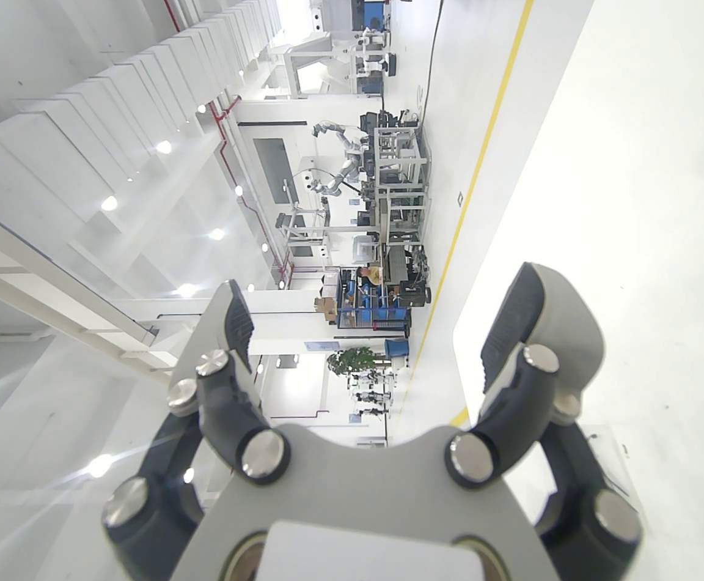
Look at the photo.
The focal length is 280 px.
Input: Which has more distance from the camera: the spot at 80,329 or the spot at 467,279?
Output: spot at 80,329
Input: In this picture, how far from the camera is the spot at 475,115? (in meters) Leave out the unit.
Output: 2.17
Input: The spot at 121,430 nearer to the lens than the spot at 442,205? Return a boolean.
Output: false
